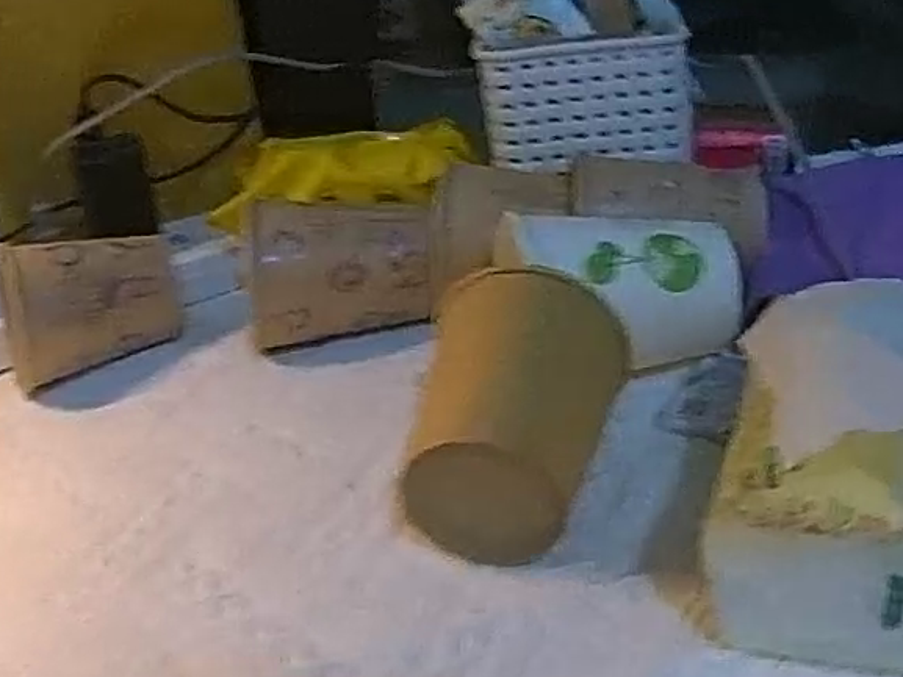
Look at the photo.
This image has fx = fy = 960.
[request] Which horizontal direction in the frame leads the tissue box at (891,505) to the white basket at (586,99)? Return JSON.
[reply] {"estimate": "left"}
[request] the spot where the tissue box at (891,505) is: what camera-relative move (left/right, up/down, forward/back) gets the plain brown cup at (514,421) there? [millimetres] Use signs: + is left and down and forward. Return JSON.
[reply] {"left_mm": -90, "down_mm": 22, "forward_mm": -59}
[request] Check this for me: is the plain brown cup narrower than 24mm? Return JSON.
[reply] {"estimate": false}
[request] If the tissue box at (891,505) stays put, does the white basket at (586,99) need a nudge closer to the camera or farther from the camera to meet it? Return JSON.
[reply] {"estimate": "closer"}
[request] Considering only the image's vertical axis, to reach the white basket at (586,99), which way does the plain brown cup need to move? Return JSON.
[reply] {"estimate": "up"}
